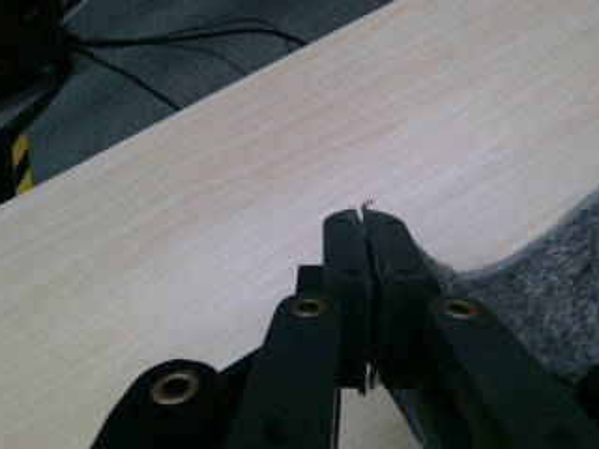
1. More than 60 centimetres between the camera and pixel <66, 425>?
nope
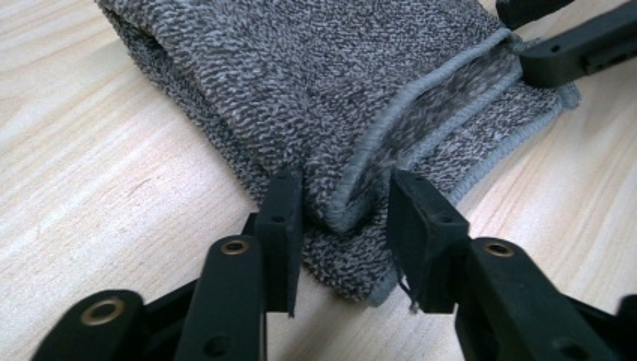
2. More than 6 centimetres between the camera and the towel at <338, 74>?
yep
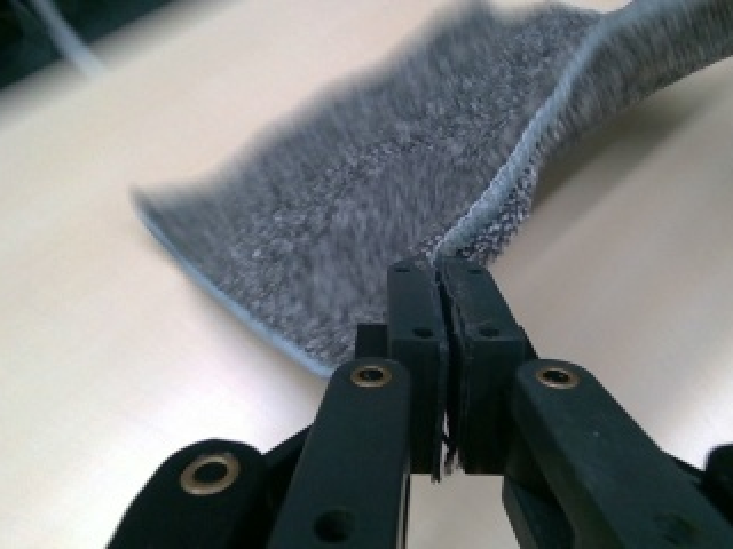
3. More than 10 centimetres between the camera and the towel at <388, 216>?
yep
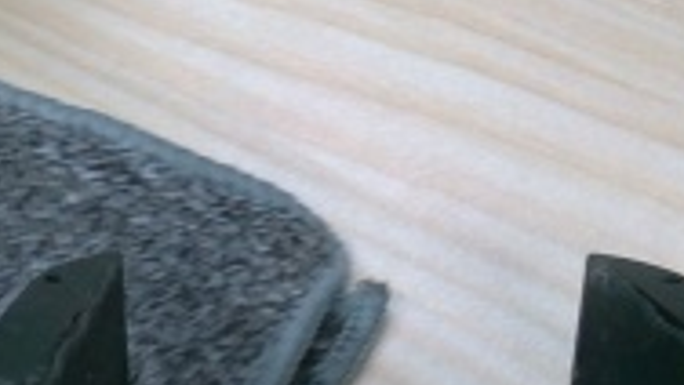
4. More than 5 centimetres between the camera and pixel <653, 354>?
yep
